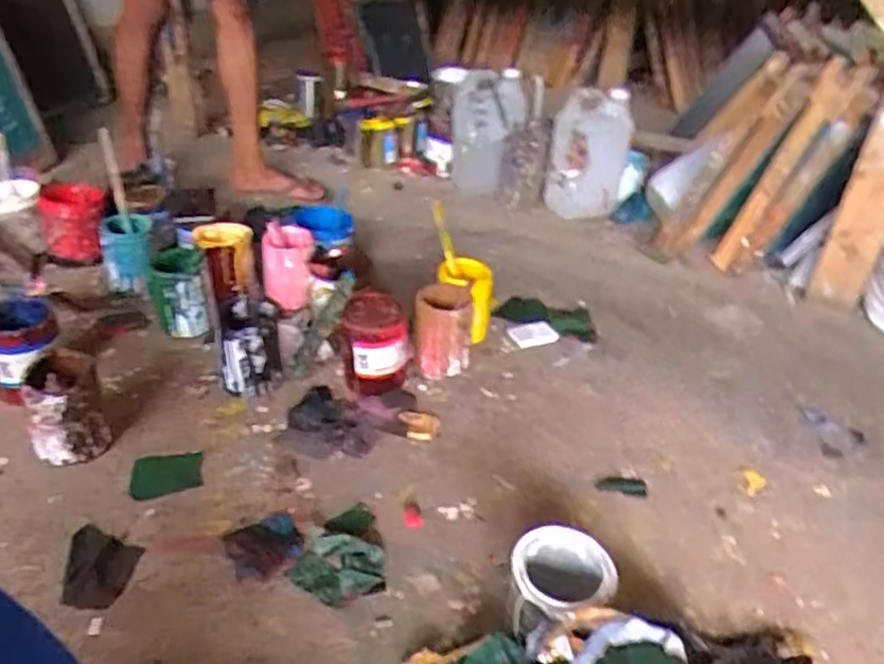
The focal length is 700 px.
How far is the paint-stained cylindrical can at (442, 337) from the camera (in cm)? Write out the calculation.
Endpoints: (443, 283), (440, 380)
True span ≈ 17.3 cm
Span in the image = √((443 − 440)² + (380 − 283)²) = 97 px
Distance = focal length × true span ÷ span in the image = 700 × 17.3 ÷ 97 = 124.8 cm
